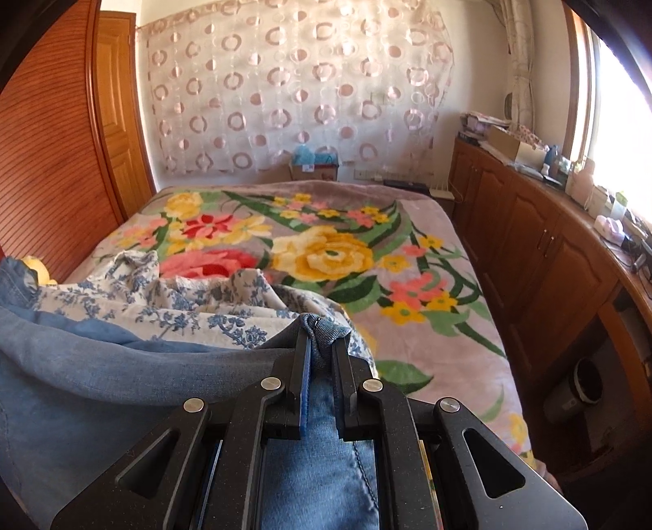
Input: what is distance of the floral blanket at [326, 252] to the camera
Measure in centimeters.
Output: approximately 75.5cm
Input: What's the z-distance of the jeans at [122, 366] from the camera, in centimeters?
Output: approximately 13.0cm
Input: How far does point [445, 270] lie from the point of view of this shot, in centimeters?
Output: approximately 69.0cm
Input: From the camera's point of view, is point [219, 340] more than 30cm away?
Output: no
